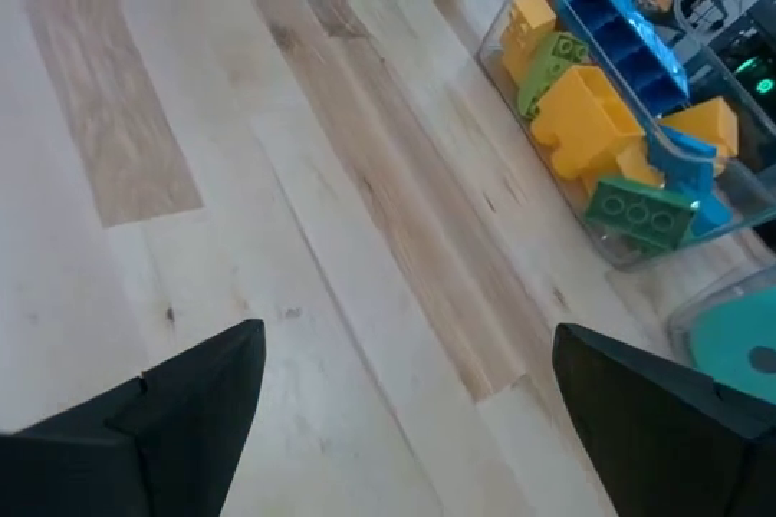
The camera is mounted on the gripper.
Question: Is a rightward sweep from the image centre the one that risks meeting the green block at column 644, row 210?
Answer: yes

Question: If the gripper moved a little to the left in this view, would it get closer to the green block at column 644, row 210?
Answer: no

